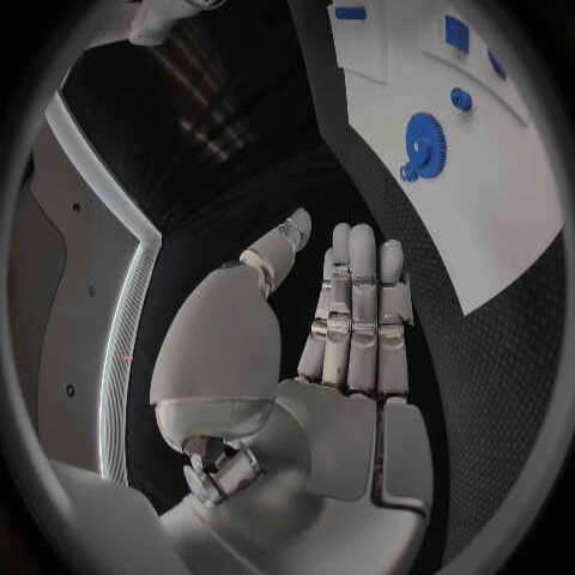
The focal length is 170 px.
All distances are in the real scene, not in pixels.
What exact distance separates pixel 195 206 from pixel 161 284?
728 millimetres

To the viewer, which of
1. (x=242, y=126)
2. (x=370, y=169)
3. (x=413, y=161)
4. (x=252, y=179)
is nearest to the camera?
(x=413, y=161)

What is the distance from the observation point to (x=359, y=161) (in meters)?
0.339

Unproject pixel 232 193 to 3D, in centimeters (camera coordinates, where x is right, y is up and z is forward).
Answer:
(-48.7, 64.6, 125.7)

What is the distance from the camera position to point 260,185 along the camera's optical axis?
44.72 inches

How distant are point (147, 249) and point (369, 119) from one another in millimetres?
2114

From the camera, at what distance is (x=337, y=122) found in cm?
37.4

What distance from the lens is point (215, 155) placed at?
3.638ft

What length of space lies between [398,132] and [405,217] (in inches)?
4.51

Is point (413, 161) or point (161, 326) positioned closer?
point (413, 161)

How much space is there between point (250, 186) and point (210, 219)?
42.1cm

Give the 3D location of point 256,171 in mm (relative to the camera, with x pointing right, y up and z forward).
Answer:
(-281, 796, 1249)

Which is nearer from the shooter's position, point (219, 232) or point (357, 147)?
point (357, 147)

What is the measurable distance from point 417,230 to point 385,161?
118 millimetres

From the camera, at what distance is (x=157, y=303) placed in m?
1.173

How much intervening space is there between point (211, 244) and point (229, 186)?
0.567 m

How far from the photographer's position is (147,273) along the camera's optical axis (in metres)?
1.384

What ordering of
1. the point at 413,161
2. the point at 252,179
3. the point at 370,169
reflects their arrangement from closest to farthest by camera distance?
the point at 413,161 → the point at 370,169 → the point at 252,179

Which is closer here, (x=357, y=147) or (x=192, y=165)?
(x=357, y=147)

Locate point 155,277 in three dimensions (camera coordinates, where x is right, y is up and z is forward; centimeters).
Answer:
(-142.7, 8.2, 136.6)

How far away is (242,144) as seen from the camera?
3.536 ft

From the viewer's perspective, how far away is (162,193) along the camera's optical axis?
1242 millimetres

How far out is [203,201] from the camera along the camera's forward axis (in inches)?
56.36
